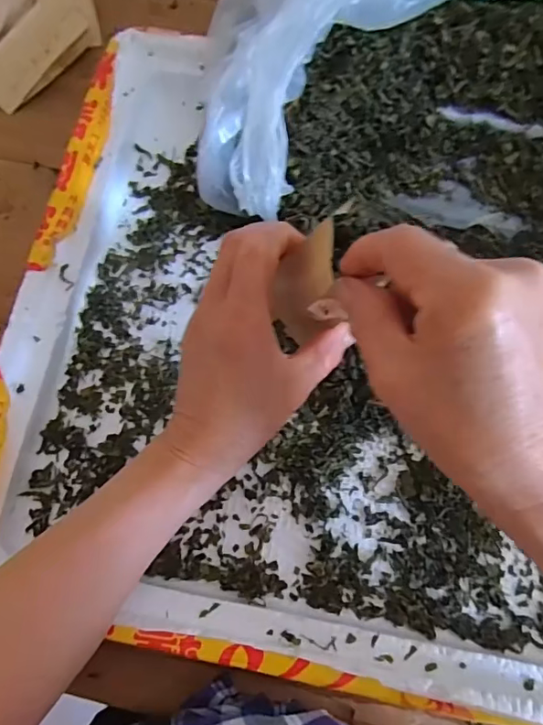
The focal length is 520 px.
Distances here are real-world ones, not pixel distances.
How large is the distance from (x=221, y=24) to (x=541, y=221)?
288 mm

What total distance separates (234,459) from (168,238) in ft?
0.690

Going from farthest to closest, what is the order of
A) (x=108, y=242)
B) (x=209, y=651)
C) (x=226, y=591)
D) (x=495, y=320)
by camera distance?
(x=108, y=242), (x=226, y=591), (x=209, y=651), (x=495, y=320)

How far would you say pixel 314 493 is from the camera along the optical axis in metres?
0.338

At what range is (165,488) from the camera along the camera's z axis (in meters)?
0.265

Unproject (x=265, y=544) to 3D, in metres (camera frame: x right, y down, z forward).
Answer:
(-0.004, 0.118, 0.328)

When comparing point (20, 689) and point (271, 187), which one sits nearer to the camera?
point (20, 689)

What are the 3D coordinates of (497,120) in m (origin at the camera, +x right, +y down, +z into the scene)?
(0.176, -0.188, 0.435)

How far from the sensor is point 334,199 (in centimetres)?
39.6

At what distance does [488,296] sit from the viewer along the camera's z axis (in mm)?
175

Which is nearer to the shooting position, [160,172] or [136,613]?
[136,613]

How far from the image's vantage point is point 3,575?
10.28 inches

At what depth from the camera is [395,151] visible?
0.428m

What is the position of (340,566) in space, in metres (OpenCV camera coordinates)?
(0.043, 0.130, 0.324)

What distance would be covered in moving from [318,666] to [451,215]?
33.6 cm

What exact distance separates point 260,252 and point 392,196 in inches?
8.16

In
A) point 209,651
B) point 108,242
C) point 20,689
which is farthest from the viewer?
point 108,242

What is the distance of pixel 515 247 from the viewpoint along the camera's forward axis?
414mm

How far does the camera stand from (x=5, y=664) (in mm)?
242

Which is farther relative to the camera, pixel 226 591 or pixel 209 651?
pixel 226 591

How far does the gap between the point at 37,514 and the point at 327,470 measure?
0.194 m

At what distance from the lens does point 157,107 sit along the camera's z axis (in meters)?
0.445

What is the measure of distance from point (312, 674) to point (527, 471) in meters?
0.175
